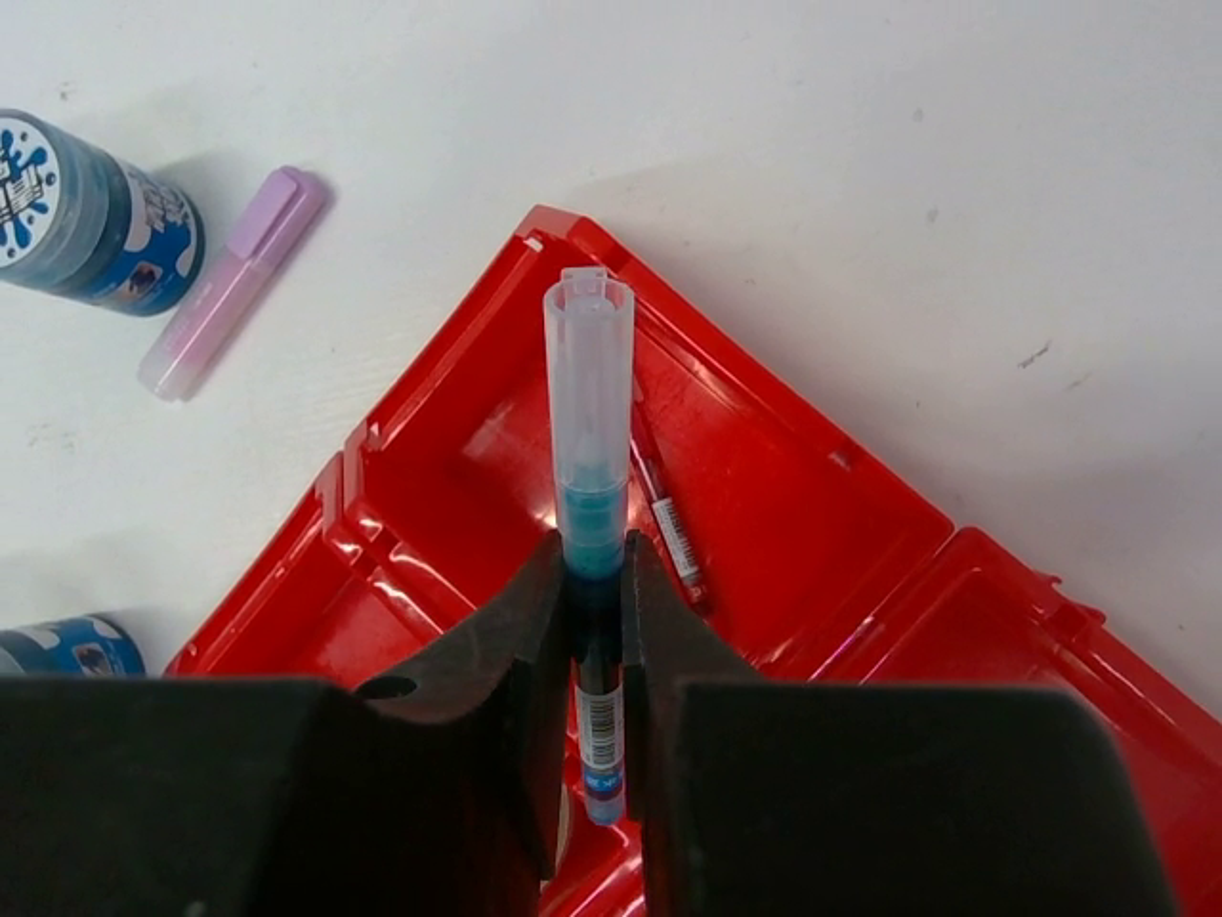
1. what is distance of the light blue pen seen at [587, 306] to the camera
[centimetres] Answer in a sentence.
The distance from the camera to the light blue pen seen at [587, 306] is 9.9 centimetres.
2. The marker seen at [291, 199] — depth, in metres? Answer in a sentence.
The distance from the camera to the marker seen at [291, 199] is 0.317 metres.
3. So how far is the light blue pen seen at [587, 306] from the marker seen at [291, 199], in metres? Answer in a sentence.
In the real scene, the light blue pen seen at [587, 306] and the marker seen at [291, 199] are separated by 0.274 metres, point to point.
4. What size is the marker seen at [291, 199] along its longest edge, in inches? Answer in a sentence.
In real life, the marker seen at [291, 199] is about 4.6 inches long.
